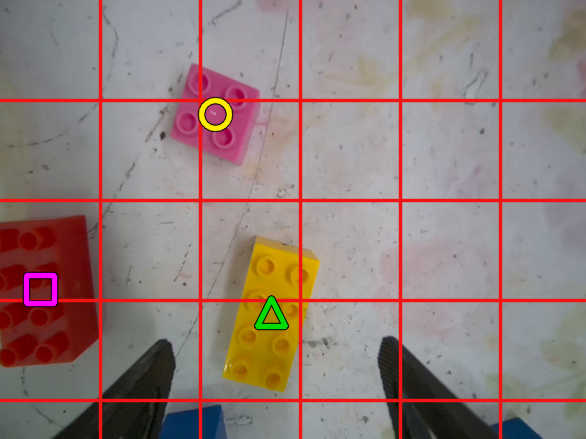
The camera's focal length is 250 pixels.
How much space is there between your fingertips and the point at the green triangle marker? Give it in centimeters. 2.3 centimetres
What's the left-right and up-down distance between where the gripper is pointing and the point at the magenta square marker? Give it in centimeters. left 10.4 centimetres / up 1.1 centimetres
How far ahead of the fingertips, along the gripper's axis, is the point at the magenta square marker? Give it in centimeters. 2.1 centimetres
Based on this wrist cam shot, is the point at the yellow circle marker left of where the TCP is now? yes
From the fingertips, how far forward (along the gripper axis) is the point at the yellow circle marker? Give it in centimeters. 5.3 centimetres
